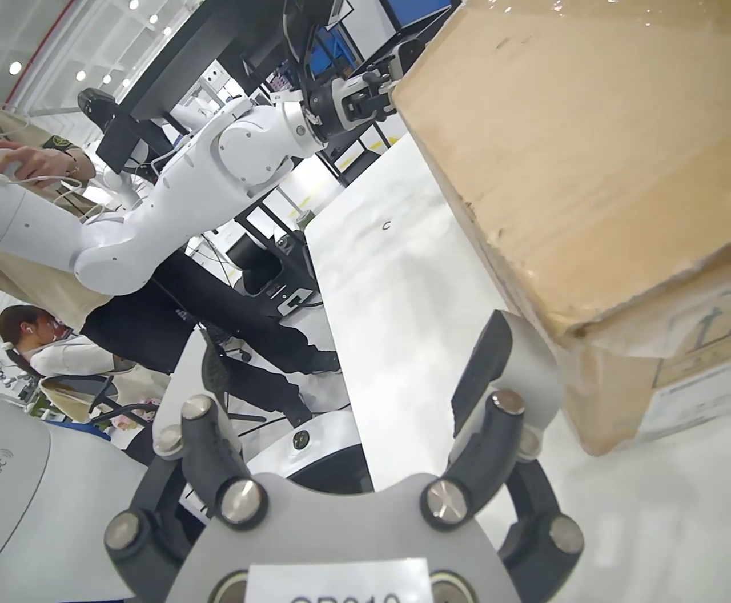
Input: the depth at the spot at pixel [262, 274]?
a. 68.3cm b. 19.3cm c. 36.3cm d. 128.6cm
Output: d.
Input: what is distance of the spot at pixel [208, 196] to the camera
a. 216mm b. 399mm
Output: b.
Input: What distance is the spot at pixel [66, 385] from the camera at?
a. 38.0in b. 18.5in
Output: a.
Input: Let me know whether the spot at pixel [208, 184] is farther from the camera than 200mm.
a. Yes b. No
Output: a.
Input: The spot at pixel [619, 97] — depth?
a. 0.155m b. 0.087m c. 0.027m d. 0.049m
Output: b.
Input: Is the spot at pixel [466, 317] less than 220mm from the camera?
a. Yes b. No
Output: b.
